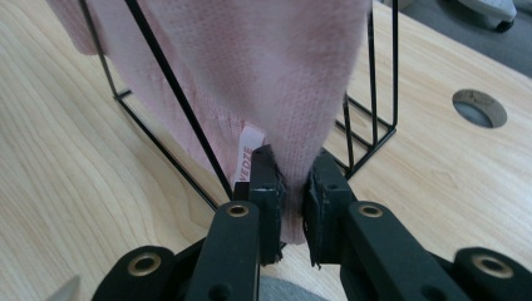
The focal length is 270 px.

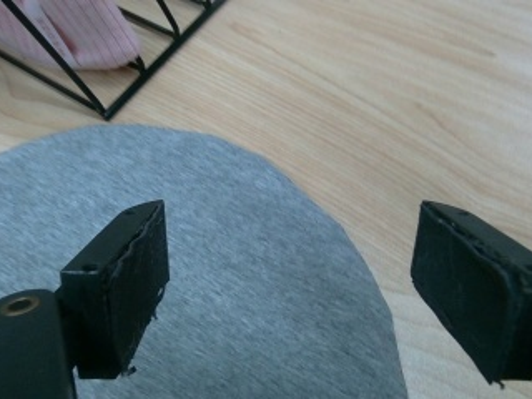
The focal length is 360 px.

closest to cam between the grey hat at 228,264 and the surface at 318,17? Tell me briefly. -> I'd say the grey hat at 228,264.
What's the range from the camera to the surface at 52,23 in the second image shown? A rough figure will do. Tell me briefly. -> I'd say 0.17 metres.
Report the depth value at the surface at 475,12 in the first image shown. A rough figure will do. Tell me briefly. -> The surface at 475,12 in the first image shown sits about 1.42 metres away.
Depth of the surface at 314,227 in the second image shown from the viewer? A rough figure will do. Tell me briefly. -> Maybe 0.16 metres.
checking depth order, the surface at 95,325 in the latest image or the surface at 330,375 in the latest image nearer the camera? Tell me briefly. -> The surface at 95,325 in the latest image, I think.
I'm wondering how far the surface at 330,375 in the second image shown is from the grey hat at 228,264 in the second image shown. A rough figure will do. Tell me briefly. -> I get 0.06 metres.
